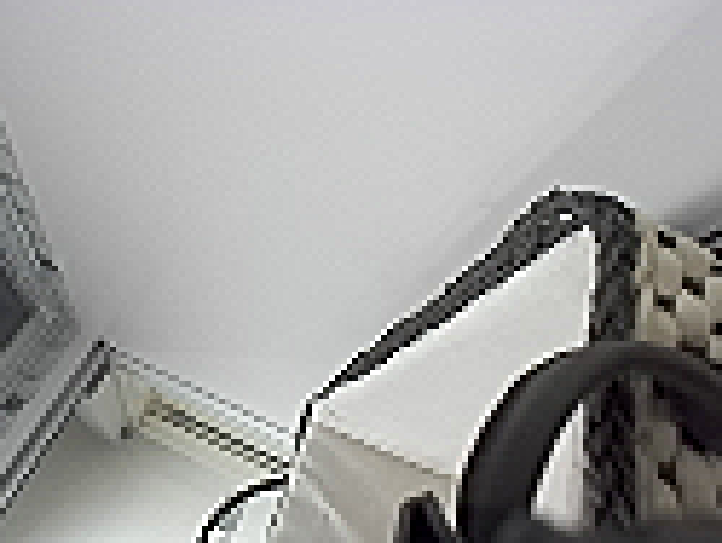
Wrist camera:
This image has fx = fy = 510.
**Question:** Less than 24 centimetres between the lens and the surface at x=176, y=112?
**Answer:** no

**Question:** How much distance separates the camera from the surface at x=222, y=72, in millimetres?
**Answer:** about 485 millimetres

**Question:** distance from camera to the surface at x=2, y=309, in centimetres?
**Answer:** about 147.6 centimetres

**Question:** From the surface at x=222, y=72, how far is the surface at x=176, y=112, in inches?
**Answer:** about 4.2 inches

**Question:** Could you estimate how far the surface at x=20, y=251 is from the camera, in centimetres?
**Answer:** about 111.1 centimetres

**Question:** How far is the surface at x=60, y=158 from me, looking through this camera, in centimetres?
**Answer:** about 76.4 centimetres

